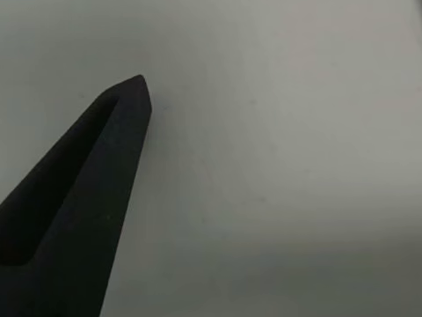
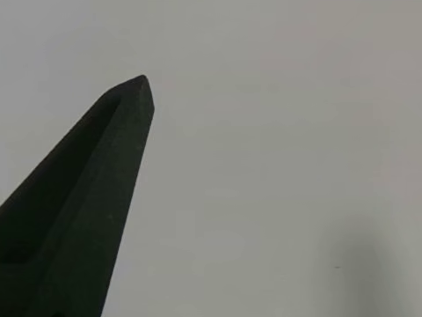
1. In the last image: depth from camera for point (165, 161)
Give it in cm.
Looks like 24 centimetres.
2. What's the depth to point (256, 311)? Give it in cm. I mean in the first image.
Somewhere near 13 centimetres.
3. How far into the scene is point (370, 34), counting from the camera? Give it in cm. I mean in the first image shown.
Looks like 13 centimetres.
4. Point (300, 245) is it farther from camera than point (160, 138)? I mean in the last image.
no
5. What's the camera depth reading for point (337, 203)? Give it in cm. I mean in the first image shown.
I'd estimate 13 centimetres.
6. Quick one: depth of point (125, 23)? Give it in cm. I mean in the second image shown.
Roughly 31 centimetres.
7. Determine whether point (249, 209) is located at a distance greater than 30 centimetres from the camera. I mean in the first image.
no
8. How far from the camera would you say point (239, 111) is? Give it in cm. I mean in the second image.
The depth is 25 centimetres.
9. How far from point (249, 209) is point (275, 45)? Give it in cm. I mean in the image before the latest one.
The distance is about 4 centimetres.
